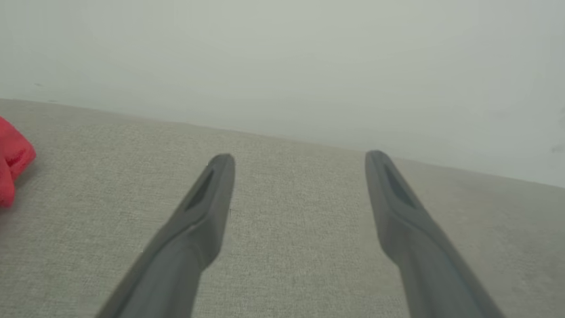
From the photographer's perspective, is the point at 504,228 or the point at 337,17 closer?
the point at 504,228

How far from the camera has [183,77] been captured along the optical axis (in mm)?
620

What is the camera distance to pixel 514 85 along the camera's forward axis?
0.653 metres

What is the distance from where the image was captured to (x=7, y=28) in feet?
1.869

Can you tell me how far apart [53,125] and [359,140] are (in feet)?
1.707

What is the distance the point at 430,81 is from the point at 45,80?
28.39 inches

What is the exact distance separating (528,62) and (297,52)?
0.482m

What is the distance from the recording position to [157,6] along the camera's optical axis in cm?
55.5

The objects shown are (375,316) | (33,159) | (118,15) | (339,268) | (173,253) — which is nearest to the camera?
(173,253)

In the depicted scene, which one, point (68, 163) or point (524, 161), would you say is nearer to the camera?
point (68, 163)

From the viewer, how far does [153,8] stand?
0.556m

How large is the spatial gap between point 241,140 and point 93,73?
0.342 meters

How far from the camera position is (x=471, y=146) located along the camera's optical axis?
72.4 centimetres

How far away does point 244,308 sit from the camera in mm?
247

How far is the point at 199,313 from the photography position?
0.784ft

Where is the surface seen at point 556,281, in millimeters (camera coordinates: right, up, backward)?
(293, -132, -332)

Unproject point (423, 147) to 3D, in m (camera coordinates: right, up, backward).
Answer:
(0.314, 0.026, -0.719)

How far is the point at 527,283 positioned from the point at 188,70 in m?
0.586

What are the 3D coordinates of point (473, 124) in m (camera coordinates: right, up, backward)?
(0.420, 0.076, -0.696)

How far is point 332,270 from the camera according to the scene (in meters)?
0.289

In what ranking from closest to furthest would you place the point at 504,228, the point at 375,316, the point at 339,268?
the point at 375,316 → the point at 339,268 → the point at 504,228

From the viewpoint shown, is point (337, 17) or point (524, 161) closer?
point (337, 17)
